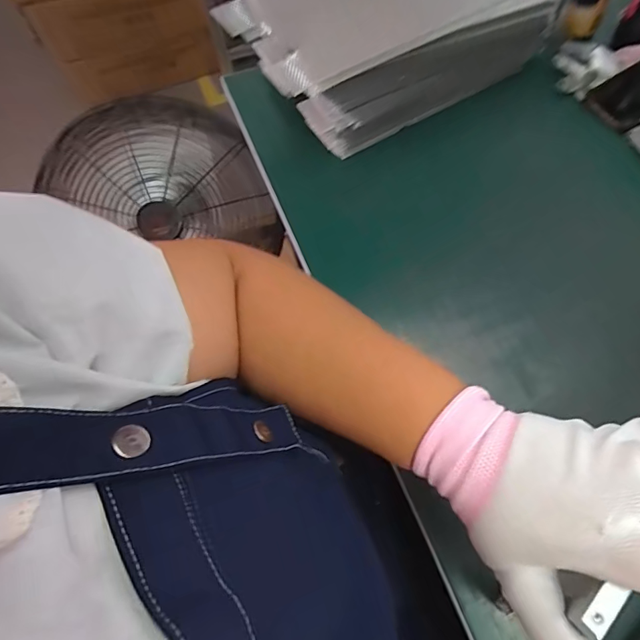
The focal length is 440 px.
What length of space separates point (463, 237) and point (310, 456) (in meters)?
0.42

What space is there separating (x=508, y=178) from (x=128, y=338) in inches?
21.20

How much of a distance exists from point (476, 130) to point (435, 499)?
0.47 m

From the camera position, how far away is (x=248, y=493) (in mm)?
236

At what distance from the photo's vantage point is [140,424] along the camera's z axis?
0.21m

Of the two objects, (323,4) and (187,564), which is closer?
(187,564)

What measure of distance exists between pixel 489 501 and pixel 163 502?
0.15 metres

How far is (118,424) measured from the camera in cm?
20.6

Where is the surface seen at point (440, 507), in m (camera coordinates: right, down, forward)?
(0.116, 0.171, 0.417)

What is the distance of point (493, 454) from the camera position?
0.24 metres

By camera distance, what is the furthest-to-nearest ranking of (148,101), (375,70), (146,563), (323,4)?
(148,101), (323,4), (375,70), (146,563)

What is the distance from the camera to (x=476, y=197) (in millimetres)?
579

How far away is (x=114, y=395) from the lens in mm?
212

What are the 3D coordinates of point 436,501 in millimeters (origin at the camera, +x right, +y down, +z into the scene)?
(112, 166, 417)

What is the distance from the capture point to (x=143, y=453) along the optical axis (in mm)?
205

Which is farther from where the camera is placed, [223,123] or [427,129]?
[223,123]

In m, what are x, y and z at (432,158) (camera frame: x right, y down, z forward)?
(0.155, -0.219, 0.566)

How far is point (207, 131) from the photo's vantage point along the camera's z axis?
86.2cm

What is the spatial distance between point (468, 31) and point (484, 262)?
0.968 feet

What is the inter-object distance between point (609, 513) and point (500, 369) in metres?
0.26

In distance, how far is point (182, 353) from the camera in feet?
0.80

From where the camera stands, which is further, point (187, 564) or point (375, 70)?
point (375, 70)

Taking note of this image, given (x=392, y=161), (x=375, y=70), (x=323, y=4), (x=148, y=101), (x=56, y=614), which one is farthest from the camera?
(x=148, y=101)
